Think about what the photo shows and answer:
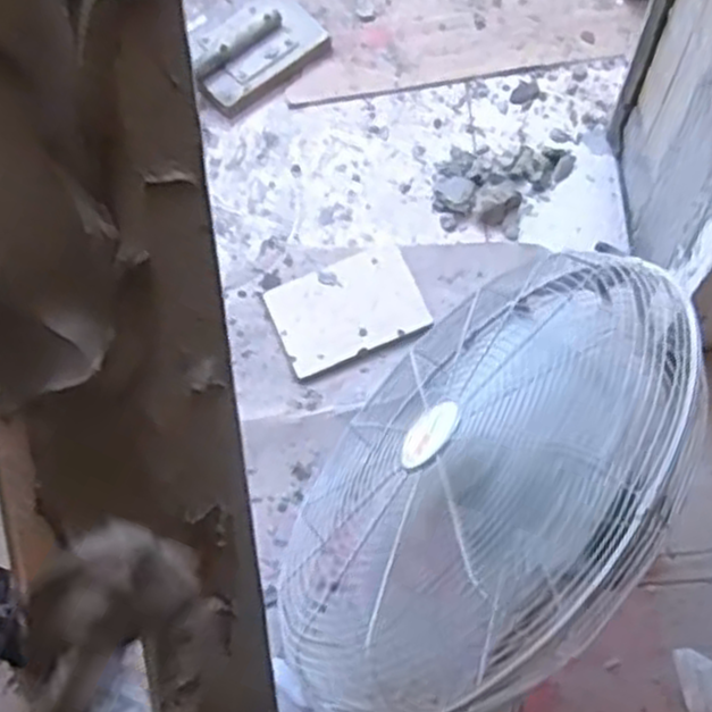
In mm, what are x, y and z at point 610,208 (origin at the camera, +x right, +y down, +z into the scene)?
(352, -204, 1175)

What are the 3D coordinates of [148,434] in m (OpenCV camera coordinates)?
(-0.130, 0.049, 0.576)

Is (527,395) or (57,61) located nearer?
(57,61)

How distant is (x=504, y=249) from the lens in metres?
1.148

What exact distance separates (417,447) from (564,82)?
702 millimetres

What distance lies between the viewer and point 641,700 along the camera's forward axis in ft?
3.168

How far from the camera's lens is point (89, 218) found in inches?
21.98

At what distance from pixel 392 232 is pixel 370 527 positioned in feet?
1.298

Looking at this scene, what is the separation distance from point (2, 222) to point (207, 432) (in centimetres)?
18.0

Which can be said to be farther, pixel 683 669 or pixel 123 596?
pixel 683 669

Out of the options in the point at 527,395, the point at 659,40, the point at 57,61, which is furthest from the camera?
the point at 659,40

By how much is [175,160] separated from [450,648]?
1.992ft

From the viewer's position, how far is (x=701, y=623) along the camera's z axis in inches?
38.69

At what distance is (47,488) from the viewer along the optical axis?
59.1 cm

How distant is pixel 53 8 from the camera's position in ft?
1.765

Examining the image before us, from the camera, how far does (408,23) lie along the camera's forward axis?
1.274 metres

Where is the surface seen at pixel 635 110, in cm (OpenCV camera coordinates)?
(36.4, -31.9, 110.1)

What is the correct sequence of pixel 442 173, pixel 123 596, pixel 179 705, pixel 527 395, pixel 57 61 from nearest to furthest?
pixel 123 596 → pixel 57 61 → pixel 179 705 → pixel 527 395 → pixel 442 173

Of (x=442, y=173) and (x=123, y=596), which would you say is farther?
(x=442, y=173)

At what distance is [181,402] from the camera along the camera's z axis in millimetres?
583

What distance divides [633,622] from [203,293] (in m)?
0.678

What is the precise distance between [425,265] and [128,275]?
25.29 inches

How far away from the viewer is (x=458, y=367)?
1008 millimetres
